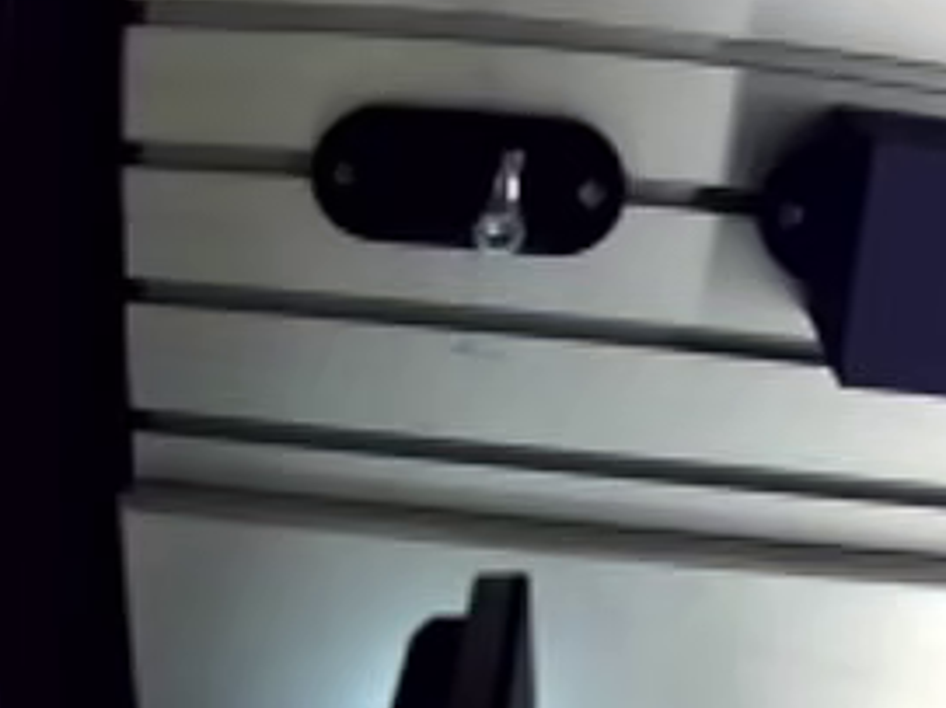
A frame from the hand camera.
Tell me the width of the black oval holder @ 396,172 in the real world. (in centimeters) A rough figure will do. Best guess: 5 cm.
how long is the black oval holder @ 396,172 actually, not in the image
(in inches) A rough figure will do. 4 in end to end.
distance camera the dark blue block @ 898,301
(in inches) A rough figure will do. It's about 15 in away.
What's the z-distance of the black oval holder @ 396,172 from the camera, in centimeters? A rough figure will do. Roughly 43 cm from the viewpoint.
